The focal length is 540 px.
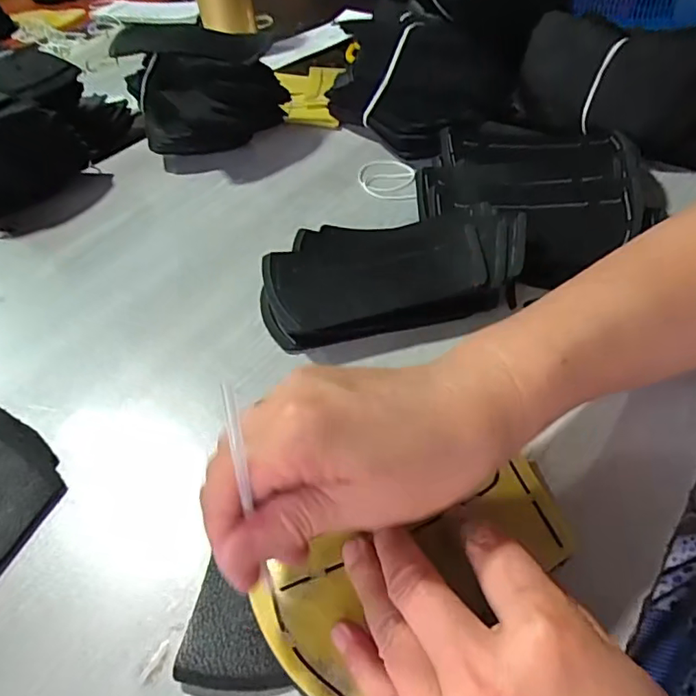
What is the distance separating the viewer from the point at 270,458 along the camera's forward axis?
0.19m

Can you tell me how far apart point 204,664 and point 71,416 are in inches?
6.60

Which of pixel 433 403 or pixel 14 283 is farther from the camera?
pixel 14 283

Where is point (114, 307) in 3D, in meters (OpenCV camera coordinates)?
(-0.170, -0.030, 0.395)

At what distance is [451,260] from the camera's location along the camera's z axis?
1.155ft

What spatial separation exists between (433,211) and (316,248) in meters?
0.09

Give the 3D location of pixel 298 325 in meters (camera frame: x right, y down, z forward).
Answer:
(-0.030, -0.014, 0.332)

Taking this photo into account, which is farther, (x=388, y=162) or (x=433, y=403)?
(x=388, y=162)

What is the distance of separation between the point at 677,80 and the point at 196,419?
0.44m

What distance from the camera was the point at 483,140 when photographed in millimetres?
454

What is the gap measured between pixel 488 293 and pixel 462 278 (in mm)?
19

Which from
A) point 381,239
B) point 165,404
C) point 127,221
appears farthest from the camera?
point 127,221

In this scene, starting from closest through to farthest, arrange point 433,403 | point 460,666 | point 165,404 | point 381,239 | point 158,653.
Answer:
point 460,666 → point 433,403 → point 158,653 → point 165,404 → point 381,239

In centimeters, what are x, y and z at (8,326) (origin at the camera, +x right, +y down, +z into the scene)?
(-24.3, -1.5, 38.7)

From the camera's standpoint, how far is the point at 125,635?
23.9cm

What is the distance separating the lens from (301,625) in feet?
0.76

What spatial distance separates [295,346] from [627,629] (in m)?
0.23

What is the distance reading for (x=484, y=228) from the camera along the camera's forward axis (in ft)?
1.21

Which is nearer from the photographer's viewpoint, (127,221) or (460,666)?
(460,666)

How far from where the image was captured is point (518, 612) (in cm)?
18.0

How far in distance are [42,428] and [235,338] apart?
12.6 cm

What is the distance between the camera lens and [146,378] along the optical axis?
0.34 metres

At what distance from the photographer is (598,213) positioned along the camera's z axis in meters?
0.38
